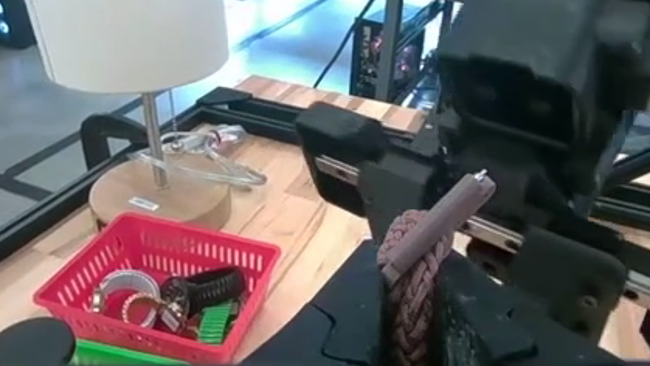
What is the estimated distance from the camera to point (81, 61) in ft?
1.287

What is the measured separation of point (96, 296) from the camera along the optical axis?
15.63 inches

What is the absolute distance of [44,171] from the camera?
2128 mm

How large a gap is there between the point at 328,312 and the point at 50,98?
3.048 meters

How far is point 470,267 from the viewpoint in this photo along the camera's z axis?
0.088 metres

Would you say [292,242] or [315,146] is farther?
[292,242]

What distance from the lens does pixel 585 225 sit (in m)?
0.163

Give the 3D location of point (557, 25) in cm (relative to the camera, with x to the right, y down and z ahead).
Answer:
(6.7, -4.5, 13.9)

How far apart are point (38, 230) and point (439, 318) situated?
53.0cm

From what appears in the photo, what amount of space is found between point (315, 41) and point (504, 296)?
11.493ft

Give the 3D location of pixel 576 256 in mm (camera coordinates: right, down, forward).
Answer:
(75, 22, 146)

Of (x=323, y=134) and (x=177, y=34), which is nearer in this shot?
(x=323, y=134)

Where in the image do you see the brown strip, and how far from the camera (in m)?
(422,247), 0.091 m

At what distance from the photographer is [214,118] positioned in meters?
0.718

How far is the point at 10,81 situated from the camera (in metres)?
2.864

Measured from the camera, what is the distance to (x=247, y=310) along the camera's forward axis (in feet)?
1.234

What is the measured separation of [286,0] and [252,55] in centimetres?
133.7

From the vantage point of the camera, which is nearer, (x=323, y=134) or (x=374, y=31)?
(x=323, y=134)
